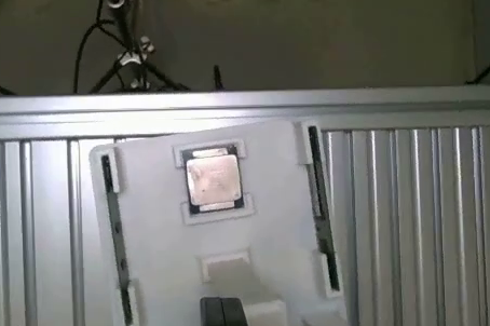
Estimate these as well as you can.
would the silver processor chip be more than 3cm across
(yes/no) Yes
